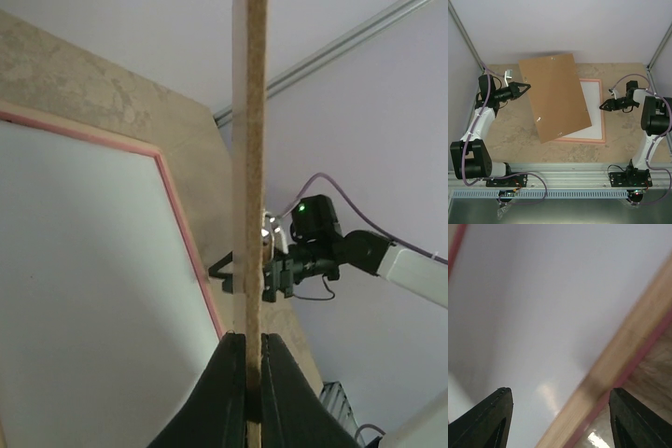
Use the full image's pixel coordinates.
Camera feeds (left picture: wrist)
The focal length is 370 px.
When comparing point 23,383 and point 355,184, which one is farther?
point 355,184

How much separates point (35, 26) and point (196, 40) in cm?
25.4

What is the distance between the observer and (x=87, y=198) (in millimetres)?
442

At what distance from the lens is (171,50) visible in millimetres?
636

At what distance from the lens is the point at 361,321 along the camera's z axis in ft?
2.78

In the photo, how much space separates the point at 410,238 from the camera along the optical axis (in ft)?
2.59

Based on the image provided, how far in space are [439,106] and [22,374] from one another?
84.9cm

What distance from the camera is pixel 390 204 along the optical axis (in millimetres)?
802

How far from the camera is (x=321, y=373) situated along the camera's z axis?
89.6 centimetres

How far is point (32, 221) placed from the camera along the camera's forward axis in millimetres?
368

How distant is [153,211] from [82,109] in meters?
0.17

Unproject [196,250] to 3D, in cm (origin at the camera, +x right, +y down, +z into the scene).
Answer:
(-4.3, 4.2, 58.4)

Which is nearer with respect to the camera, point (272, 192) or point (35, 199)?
point (35, 199)

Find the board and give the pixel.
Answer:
(249, 168)

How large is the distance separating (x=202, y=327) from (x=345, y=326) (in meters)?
0.48

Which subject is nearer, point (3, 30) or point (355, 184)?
point (3, 30)

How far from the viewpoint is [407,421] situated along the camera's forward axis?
0.52m

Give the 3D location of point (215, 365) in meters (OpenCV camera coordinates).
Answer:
(-0.002, 0.028, 0.073)
